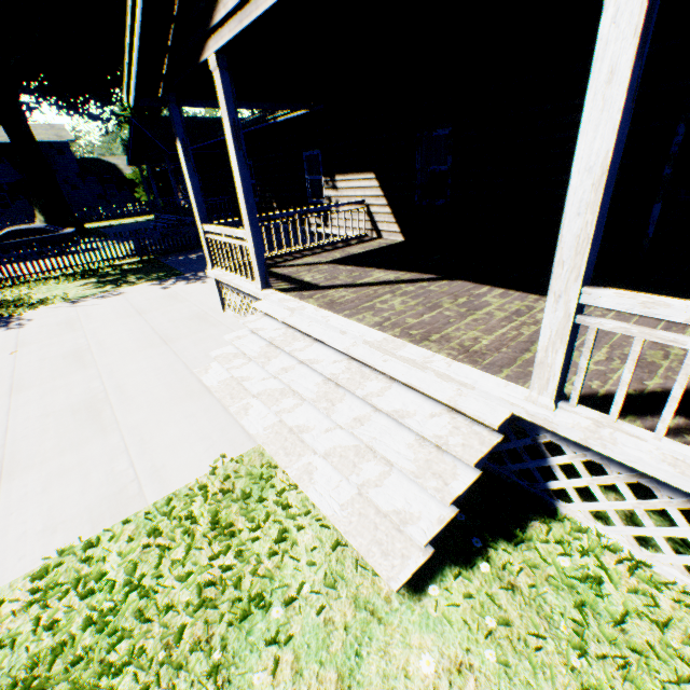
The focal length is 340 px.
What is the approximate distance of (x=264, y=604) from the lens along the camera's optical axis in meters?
2.61

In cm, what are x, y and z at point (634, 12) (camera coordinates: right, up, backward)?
(144, 165, -171)

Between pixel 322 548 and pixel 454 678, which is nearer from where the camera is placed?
pixel 454 678

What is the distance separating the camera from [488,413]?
293cm

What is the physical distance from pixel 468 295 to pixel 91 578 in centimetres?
553

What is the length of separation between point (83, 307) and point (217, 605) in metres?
10.2

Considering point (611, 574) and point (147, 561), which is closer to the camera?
point (611, 574)

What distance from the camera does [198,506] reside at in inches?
138

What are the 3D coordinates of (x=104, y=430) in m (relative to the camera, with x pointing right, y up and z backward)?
(-3.30, -1.17, -4.73)

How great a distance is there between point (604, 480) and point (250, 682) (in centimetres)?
290

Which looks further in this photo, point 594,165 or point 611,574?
point 611,574

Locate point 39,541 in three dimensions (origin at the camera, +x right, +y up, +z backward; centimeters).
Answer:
(-291, -187, -329)

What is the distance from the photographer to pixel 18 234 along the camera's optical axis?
17531mm

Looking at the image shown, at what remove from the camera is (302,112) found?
940 cm

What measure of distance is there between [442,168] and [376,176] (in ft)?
7.18

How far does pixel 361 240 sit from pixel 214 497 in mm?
8377

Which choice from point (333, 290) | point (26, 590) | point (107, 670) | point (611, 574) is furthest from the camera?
point (333, 290)

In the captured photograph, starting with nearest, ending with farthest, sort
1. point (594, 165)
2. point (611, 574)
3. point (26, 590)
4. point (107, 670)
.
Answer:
1. point (594, 165)
2. point (107, 670)
3. point (611, 574)
4. point (26, 590)

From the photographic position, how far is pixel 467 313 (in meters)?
4.84

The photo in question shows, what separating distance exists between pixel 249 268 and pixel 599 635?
21.4 ft

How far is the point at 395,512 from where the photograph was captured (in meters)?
2.84

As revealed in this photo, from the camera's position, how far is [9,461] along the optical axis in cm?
432

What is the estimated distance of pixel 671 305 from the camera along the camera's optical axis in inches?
79.4
